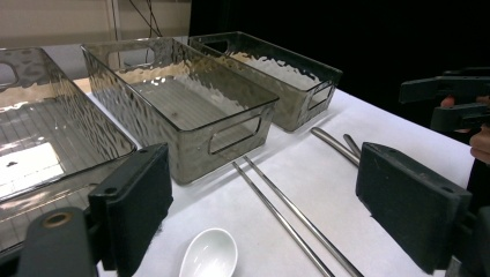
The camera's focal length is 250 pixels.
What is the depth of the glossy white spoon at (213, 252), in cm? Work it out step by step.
True size ≈ 4.3 cm
Endpoints: (186, 252), (237, 252)
Apparent size = 237 − 186 = 51 px
Depth = focal length × true size / apparent size = 250 × 4.3 / 51 = 21.1 cm
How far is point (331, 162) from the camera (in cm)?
36.4
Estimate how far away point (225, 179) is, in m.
0.30
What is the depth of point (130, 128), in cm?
33.0
